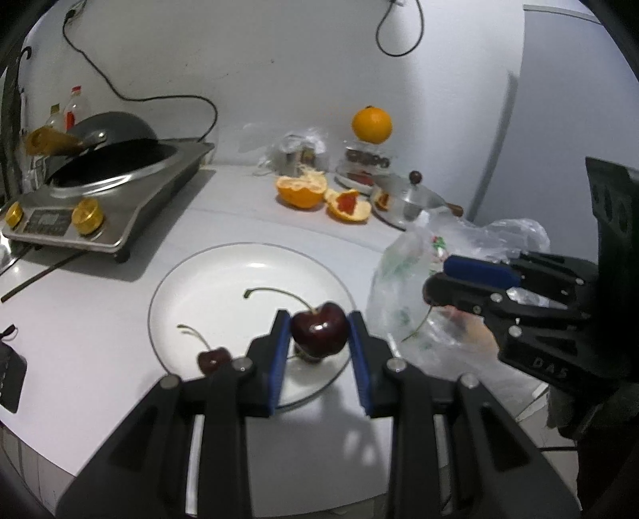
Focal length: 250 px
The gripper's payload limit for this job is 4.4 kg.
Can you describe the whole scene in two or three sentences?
A white table against a pale wall holds a round plate, pieces of orange, a clear plastic bag and a portable cooker with a pan on it. Black gripper jaws with blue tips are at a cherry above the plate. A second black robot arm reaches in from the right.
For this image, determine the depth of the whole orange at column 372, row 125. Report lengths in cm. Leave out the unit.
48
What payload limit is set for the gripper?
4.4 kg
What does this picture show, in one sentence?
A robot's black gripper reaches over a plate of cherries on a white table, with fruit and cooking gear around it.
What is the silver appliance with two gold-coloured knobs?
A portable cooker
